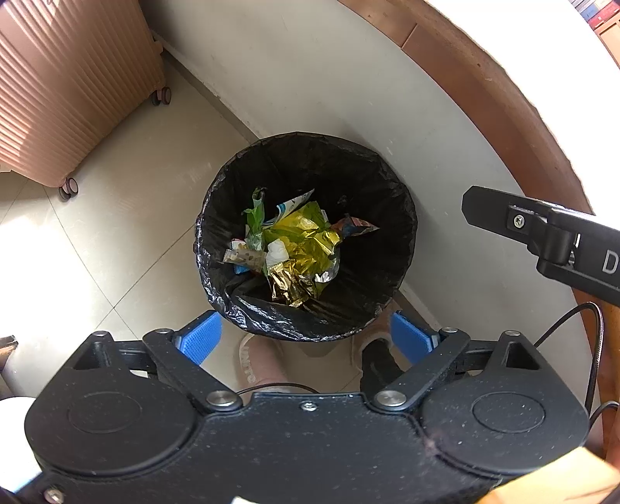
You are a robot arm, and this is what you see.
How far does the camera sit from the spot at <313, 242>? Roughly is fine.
0.45 m
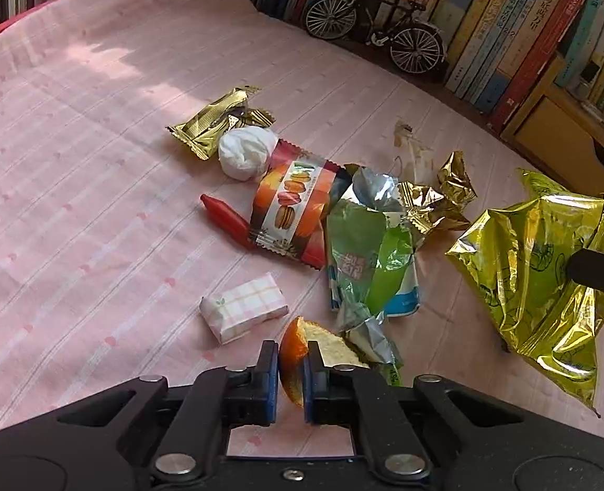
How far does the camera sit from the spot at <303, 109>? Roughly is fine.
0.33 m
